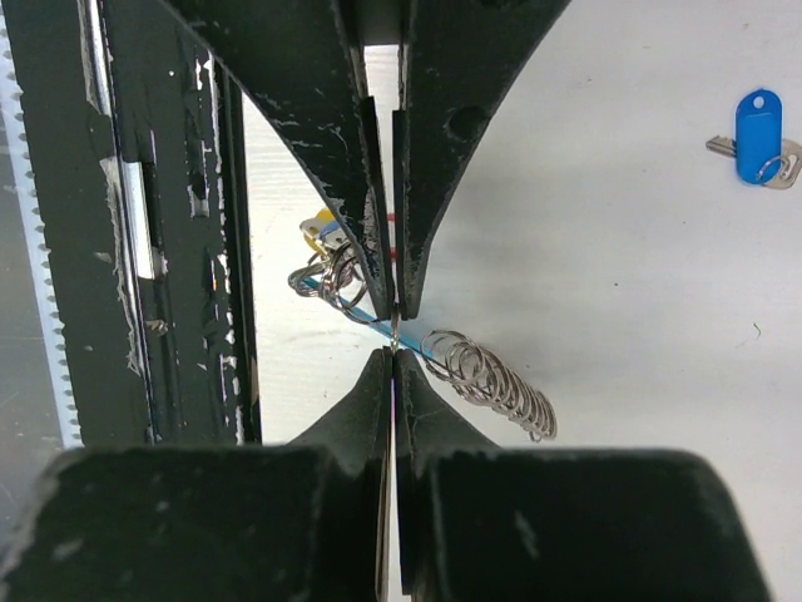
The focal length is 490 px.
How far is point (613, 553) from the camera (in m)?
0.030
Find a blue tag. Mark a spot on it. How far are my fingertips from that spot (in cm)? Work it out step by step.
Where the fingertips would meet: pixel (394, 358), depth: about 14.9 cm
Blue tag: pixel (758, 113), depth: about 25.7 cm
Ahead = object depth - fingertip depth = 25.7 - 14.9 = 10.8 cm
Right of the fingertips: about 19.2 cm
Down from the fingertips: about -11.7 cm
Straight-line distance = sqrt(ahead^2 + right^2 + down^2) = sqrt(10.8^2 + 19.2^2 + (-11.7)^2) = 24.9 cm
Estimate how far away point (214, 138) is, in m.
0.279
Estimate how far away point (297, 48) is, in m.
0.067
